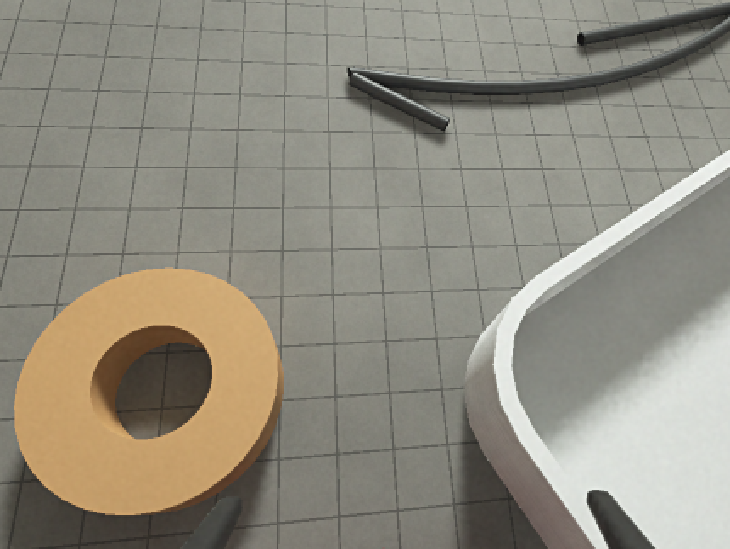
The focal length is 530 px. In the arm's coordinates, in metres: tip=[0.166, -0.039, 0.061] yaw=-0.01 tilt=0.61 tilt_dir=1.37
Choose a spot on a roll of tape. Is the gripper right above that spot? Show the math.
Roll of tape: pixel (94, 371)
Going straight down, the gripper lands at: (398, 501)
Gap right in the picture: about -0.087 m
Gap up in the picture: about 0.035 m
Picture right, in the arm's axes = (cos(yaw), sin(yaw)) = (cos(-0.01), sin(-0.01)) = (1.000, -0.010)
Picture up, in the arm's axes = (-sin(yaw), cos(yaw)) = (0.010, 1.000)
Move = gap right * picture right + gap up * picture up = -0.087 * (1.000, -0.010) + 0.035 * (0.010, 1.000) = (-0.087, 0.036) m
Goal = tip + move = (0.166, -0.039) + (-0.087, 0.036) = (0.079, -0.003) m
Distance to move = sqrt((-0.087)^2 + 0.036^2) = 0.094 m
Lined up (within 0.02 m)? 0.094 >= 0.02, so no
